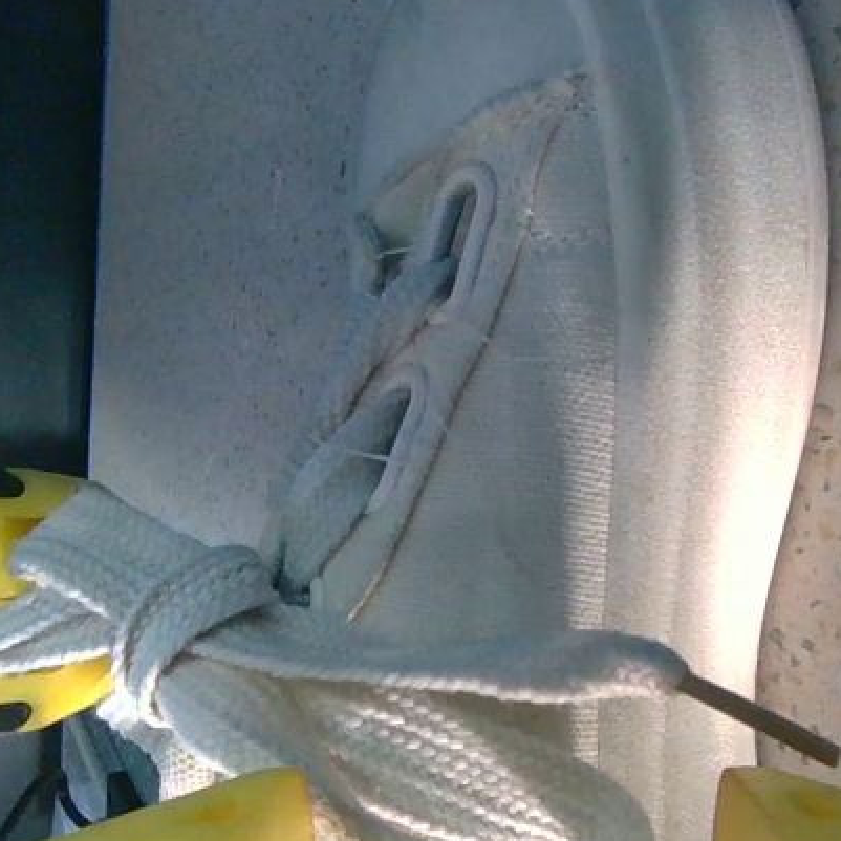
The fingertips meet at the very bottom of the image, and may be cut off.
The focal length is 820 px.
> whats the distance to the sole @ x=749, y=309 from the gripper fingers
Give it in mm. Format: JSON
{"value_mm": 76}
